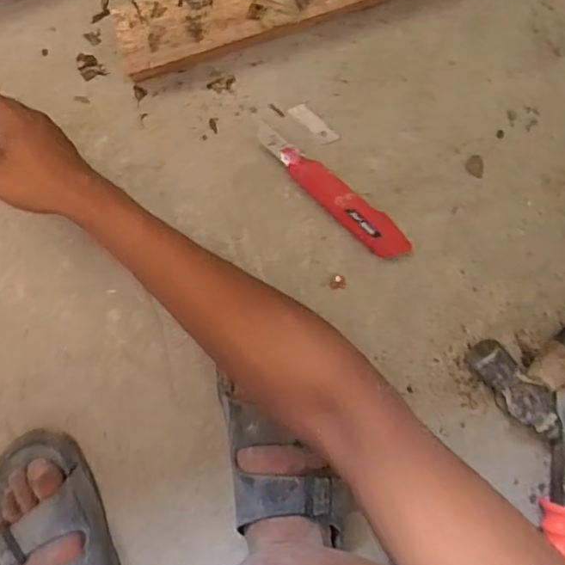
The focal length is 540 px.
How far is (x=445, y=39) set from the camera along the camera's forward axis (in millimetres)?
503

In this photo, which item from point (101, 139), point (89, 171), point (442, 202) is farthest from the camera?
point (442, 202)

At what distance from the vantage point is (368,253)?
52.3 cm

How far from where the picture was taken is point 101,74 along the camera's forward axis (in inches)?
18.51

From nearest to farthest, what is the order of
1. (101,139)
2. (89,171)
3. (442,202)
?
(89,171) → (101,139) → (442,202)

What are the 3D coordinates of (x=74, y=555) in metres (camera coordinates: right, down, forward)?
(-0.183, 0.234, 0.481)

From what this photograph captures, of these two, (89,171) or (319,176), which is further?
(319,176)

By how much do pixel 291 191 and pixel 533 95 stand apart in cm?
24.3

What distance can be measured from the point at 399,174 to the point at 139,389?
1.070 ft

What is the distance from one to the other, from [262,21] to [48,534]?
1.595ft

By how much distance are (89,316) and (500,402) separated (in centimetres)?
40.7

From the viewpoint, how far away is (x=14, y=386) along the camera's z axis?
51.2 cm

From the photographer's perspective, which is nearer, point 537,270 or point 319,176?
point 319,176

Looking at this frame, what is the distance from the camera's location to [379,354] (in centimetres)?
54.6

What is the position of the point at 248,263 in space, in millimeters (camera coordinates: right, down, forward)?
(-35, -20, 520)

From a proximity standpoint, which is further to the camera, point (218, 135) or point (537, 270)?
point (537, 270)

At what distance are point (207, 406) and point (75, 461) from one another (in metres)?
0.135

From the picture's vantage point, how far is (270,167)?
504 mm

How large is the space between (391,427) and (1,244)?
378mm

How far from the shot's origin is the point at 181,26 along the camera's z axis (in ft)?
1.445

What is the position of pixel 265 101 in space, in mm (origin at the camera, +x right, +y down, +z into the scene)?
(-18, -173, 502)

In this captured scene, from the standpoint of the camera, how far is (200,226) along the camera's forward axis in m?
0.504

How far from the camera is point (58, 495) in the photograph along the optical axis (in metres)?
0.495
